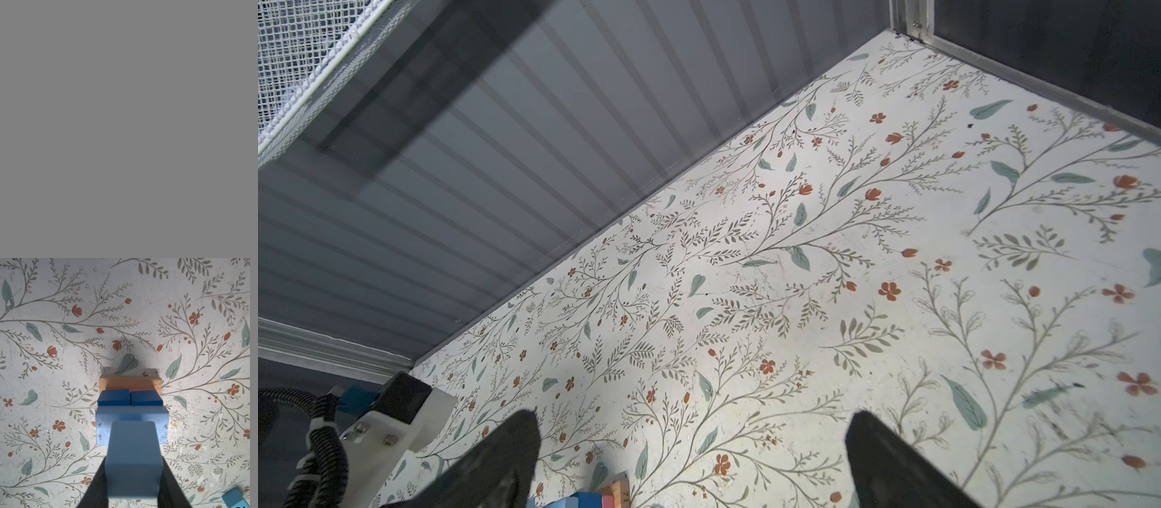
If you measured from the camera, would the spot at pixel 158,266 or the light blue cube at 133,442 be closer? light blue cube at 133,442
How far would I have to move to get from the tan bar at 129,383 to the light blue cube at 133,442 in a straight line, in inches? Number only. 4
How much extra depth does the light blue bar at 132,412 have over the spot at pixel 89,493, in inches? Number only. 2
Is the spot at pixel 140,481 further away from the camera than the spot at pixel 18,344? Write 1 for yes and 0 for no. 0
Tell me which of the tan bar at 129,383 and the spot at pixel 176,482 sits nearer to the lens. spot at pixel 176,482
Any idea how far the light blue bar at 132,412 is from the spot at pixel 140,481, in inches? Number only. 2
